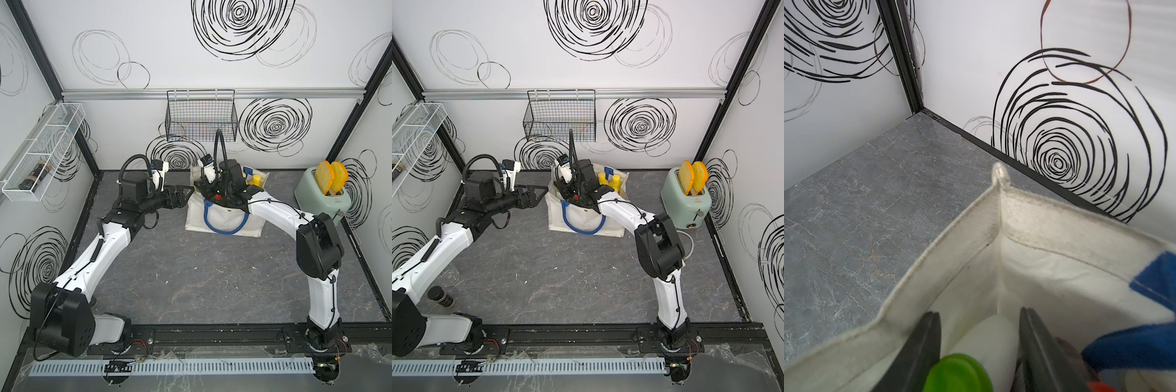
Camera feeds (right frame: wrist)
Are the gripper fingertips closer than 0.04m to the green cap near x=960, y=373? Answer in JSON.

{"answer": true}

